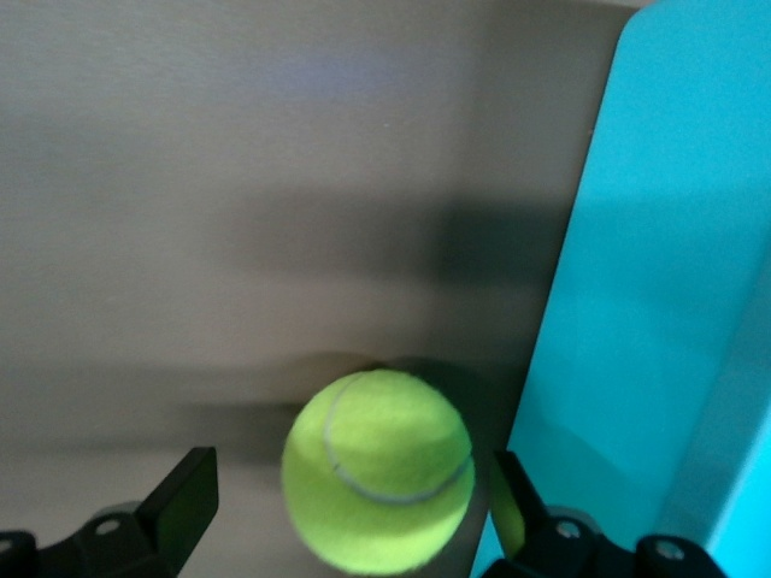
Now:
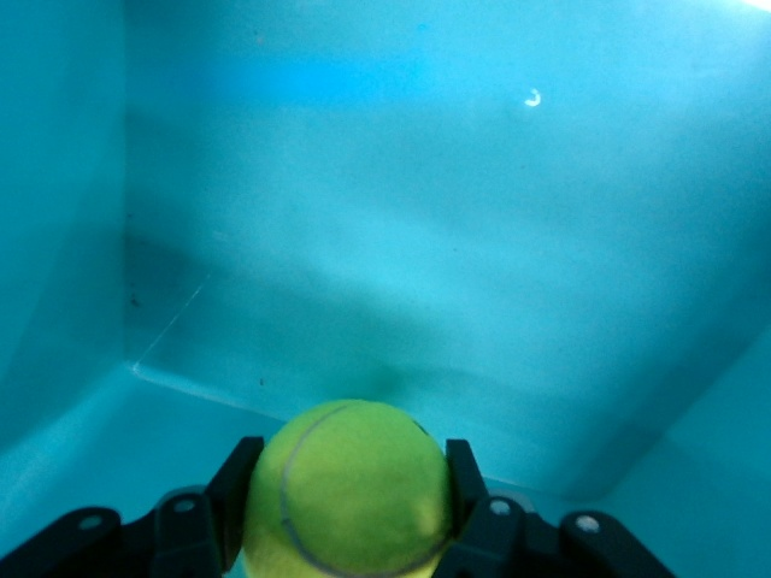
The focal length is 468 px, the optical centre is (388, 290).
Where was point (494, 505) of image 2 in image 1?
on the gripper
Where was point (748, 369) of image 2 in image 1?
out of view
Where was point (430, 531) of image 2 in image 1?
moved
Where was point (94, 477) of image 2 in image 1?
out of view
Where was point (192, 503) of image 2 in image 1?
on the gripper
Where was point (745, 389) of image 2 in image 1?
out of view
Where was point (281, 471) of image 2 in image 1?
moved
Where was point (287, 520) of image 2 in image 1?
moved
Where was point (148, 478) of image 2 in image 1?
out of view
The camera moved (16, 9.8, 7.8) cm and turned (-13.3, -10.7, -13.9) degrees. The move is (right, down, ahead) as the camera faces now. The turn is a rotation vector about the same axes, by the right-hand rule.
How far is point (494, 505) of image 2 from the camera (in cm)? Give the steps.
In image 1: it moves with the camera, so can't triangulate
Depth by eye ≈ 11.2 cm
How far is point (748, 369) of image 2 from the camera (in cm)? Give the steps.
In image 1: out of view, so can't triangulate
Depth by eye ≈ 15.9 cm
